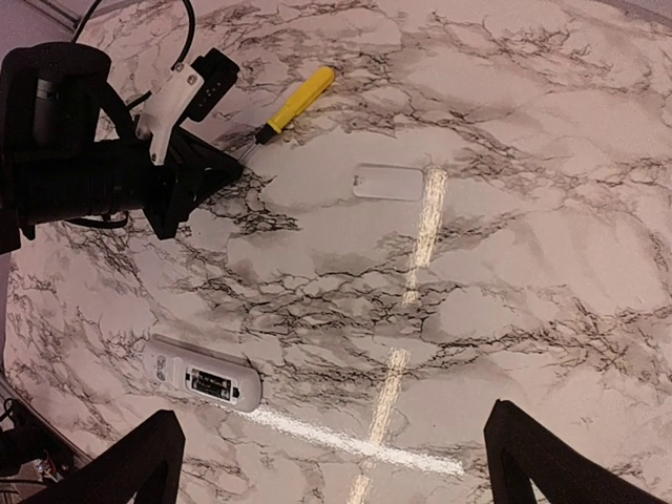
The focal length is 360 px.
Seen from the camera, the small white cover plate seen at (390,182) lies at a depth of 30.8cm.
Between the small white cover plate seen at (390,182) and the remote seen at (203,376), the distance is 25.3cm.
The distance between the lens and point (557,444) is 6.5cm.
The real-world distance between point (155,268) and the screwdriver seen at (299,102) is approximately 23.5cm.
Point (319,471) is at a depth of 30.6cm.
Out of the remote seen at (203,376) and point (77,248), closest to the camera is the remote seen at (203,376).
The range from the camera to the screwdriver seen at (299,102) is 32.8cm.
